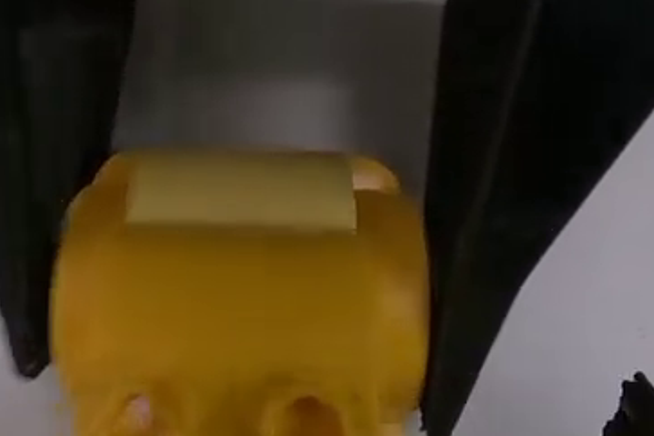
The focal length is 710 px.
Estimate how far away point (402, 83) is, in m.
0.142
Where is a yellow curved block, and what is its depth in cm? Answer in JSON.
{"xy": [242, 294], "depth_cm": 8.7}
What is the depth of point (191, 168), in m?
0.101
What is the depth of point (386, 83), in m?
0.142
